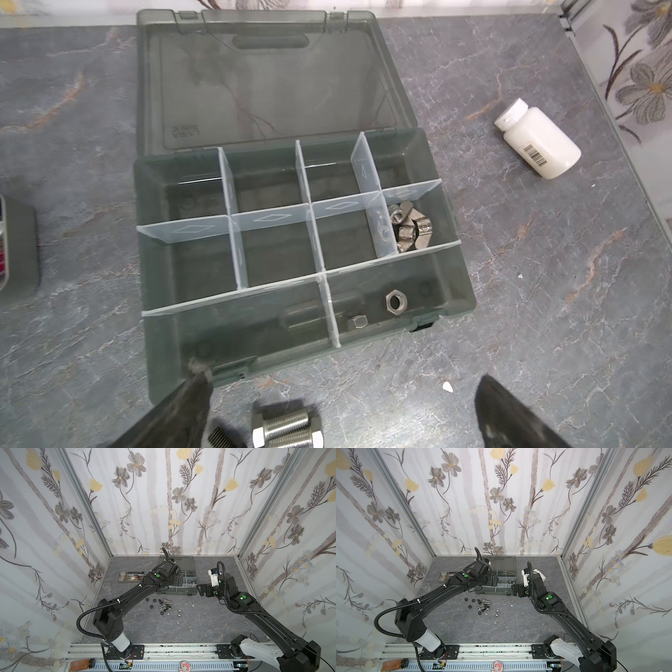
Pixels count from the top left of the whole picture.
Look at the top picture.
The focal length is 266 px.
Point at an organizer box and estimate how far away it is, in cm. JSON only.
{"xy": [463, 276], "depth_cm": 27.8}
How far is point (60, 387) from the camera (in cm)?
22.9
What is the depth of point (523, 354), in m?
0.32
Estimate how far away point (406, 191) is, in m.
0.29
